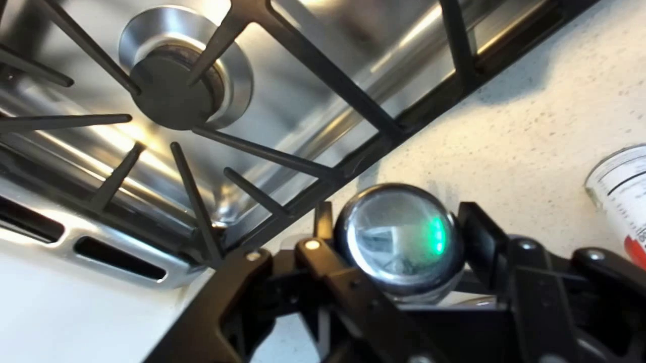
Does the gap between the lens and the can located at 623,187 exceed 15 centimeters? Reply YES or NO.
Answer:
YES
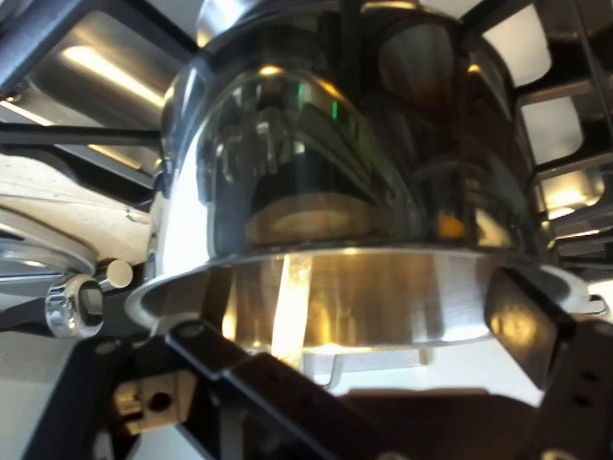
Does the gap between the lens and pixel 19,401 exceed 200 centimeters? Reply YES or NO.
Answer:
NO
